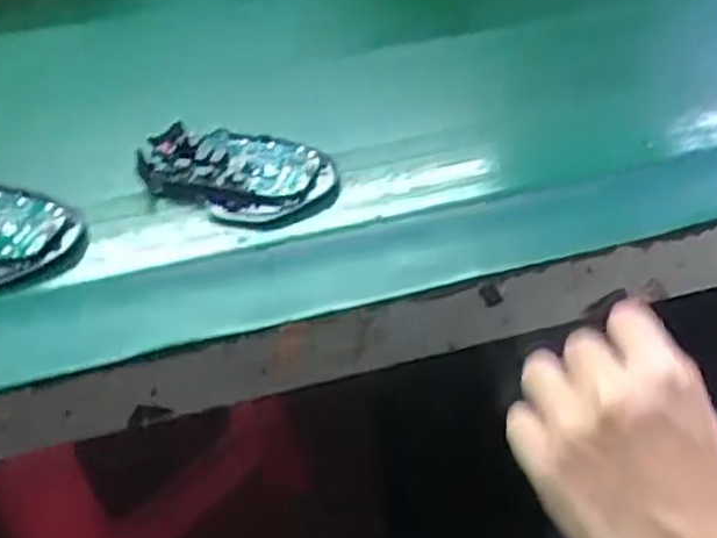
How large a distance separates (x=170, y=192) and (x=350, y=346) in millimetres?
147

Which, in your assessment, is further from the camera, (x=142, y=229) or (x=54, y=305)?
(x=142, y=229)

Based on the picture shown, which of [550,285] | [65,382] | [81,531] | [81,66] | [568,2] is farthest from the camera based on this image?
[81,531]

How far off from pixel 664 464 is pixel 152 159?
0.335 metres

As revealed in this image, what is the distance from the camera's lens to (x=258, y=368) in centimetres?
40.9

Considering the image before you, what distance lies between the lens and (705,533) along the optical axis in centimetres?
28.2

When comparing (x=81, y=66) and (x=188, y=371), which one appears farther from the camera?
(x=81, y=66)

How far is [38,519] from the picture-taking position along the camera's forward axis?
0.971 metres

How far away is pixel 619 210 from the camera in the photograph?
0.423 metres

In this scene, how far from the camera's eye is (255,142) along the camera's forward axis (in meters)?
0.498

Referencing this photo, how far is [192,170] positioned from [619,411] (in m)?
0.285

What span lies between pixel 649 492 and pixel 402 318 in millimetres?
158

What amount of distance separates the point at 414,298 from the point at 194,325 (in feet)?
0.349

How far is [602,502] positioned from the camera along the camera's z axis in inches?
11.41

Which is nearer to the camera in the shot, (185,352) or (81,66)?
(185,352)

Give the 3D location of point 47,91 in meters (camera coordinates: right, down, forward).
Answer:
(-0.326, -0.186, 0.863)

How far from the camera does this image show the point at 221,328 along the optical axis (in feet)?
1.263

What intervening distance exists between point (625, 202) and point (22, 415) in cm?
32.1

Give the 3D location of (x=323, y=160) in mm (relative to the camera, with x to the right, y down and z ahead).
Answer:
(-21, -67, 502)

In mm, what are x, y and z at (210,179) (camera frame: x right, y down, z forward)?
(-85, -52, 471)

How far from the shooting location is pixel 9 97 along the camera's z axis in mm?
850

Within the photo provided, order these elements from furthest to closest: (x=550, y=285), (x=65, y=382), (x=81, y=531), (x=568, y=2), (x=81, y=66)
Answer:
(x=81, y=531), (x=81, y=66), (x=568, y=2), (x=550, y=285), (x=65, y=382)

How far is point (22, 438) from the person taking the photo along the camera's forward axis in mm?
406
